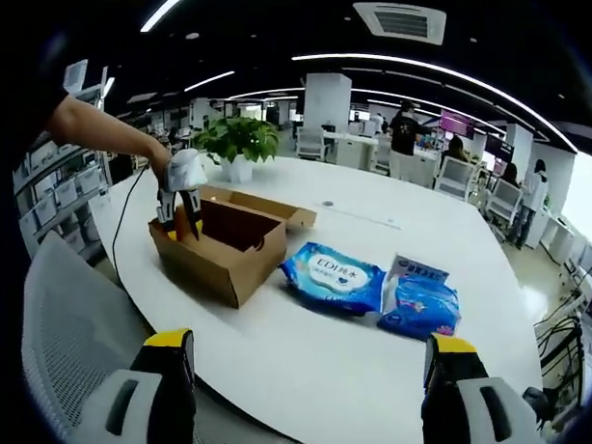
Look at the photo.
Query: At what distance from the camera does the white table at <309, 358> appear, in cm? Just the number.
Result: 23
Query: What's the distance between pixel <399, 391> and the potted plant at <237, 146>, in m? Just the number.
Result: 0.88
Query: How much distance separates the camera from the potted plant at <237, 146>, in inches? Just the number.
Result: 30
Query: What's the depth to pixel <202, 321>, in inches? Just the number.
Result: 11
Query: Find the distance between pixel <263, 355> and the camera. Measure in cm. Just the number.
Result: 24
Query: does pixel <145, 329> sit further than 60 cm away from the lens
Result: no
